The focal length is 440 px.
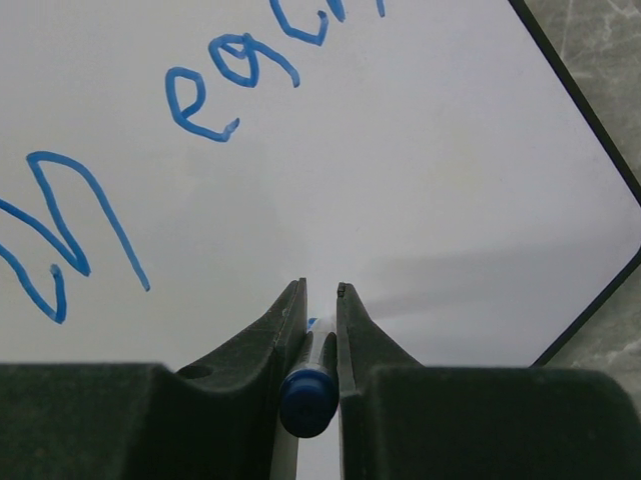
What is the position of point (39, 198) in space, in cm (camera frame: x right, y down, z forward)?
(-10.6, -1.6, 16.8)

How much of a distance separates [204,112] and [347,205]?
70 millimetres

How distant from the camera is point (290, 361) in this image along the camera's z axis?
0.09 meters

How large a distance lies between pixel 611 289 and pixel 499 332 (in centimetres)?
7.0

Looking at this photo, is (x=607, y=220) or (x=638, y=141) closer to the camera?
(x=607, y=220)

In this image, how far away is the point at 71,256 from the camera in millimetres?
173

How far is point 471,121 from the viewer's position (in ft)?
0.64

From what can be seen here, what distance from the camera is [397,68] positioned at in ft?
0.61

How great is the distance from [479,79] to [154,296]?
0.17 metres

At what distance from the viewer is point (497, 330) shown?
0.22 meters

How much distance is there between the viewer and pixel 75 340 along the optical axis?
179mm

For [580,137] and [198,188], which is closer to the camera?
[198,188]

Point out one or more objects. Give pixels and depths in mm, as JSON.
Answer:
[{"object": "blue-ended marker pen", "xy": [307, 395], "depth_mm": 80}]

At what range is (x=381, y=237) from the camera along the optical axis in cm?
19.6

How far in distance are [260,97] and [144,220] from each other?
2.68 inches

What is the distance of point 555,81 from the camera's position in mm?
201

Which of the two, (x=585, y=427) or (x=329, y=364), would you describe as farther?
(x=329, y=364)

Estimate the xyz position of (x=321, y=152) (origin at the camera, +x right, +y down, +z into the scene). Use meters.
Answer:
(0.000, -0.037, 0.185)
